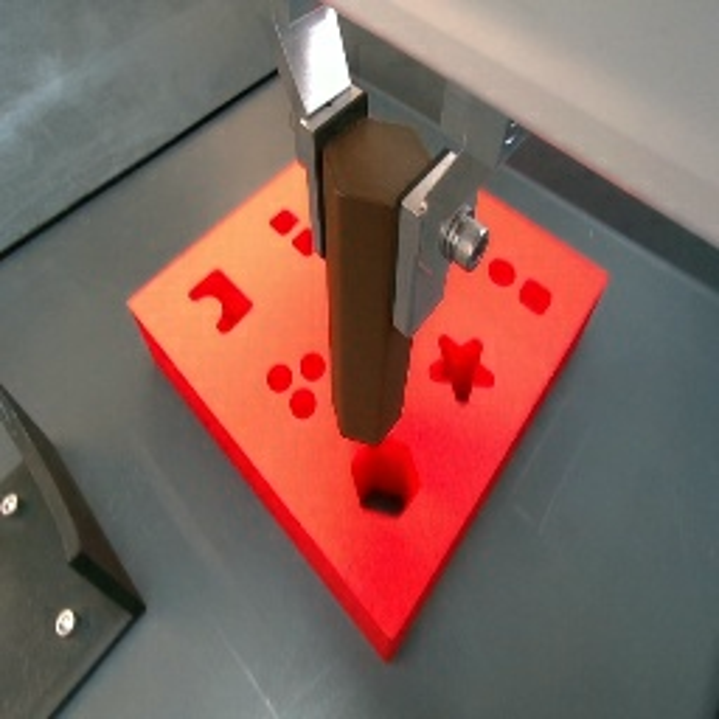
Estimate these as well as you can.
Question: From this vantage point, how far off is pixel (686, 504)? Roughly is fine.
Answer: 27 centimetres

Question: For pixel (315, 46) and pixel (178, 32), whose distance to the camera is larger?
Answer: Pixel (178, 32)

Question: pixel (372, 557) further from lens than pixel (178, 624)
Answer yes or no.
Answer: No

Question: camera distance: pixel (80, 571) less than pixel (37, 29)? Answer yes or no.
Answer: Yes

